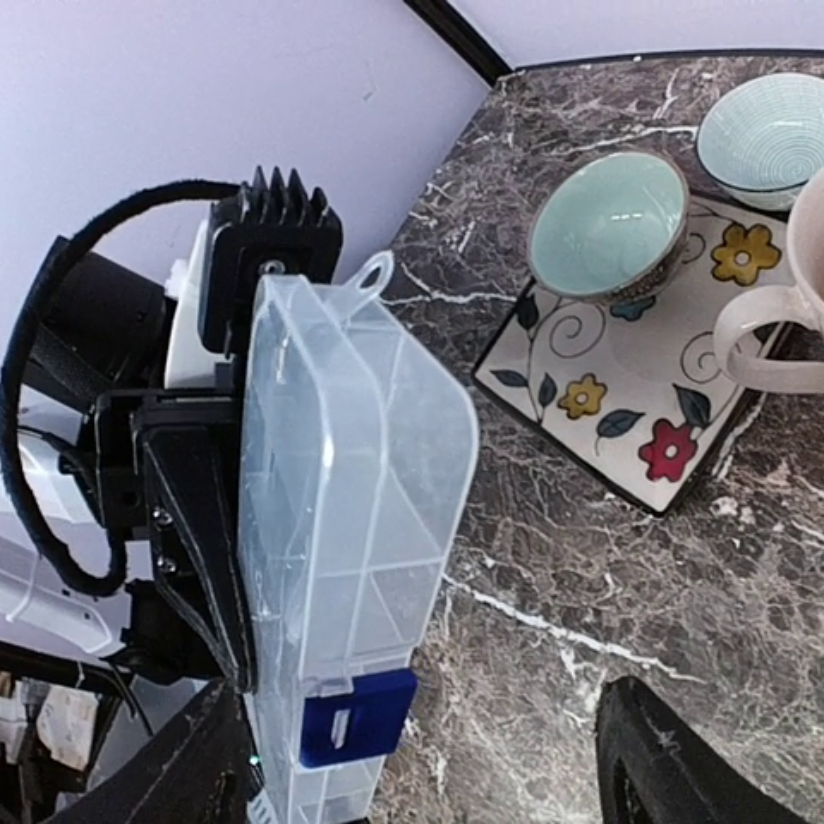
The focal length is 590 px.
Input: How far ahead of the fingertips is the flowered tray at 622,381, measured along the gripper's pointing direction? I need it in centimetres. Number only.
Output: 28.3
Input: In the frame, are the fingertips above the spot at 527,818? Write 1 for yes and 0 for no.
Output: 1
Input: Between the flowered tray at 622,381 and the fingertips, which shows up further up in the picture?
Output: the flowered tray at 622,381
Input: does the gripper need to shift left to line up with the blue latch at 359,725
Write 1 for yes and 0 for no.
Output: 1
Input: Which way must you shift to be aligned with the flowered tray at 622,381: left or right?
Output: right
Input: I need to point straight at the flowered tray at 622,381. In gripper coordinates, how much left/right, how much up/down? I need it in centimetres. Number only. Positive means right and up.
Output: 13.1, -5.4
